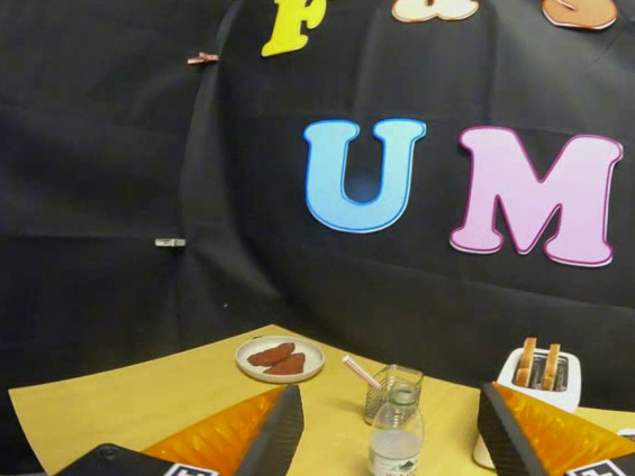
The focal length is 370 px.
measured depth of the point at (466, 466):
385 mm.
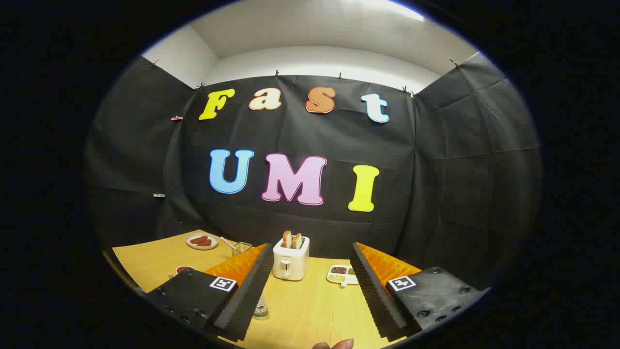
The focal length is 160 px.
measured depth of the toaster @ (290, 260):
486 mm.
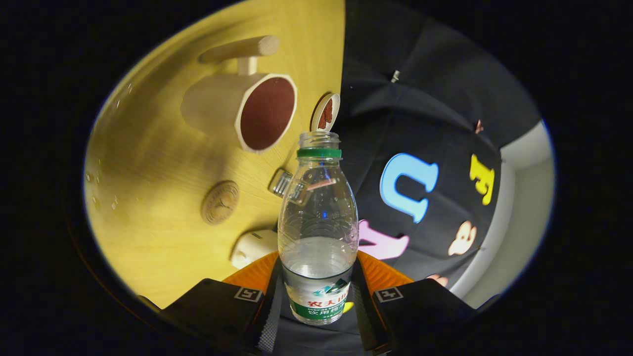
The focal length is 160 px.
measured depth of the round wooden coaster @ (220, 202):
237 mm.
